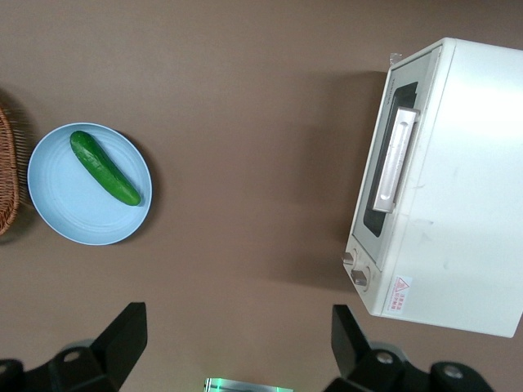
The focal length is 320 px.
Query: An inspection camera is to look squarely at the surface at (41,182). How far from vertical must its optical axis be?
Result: 23 degrees.
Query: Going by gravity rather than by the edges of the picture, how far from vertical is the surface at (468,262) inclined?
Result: 89 degrees.
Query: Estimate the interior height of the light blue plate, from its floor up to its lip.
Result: 1.9 centimeters.
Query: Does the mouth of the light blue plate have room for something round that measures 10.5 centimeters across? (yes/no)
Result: Yes.
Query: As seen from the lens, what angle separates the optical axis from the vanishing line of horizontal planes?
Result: 78 degrees.
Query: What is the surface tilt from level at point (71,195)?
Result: 1 degree.
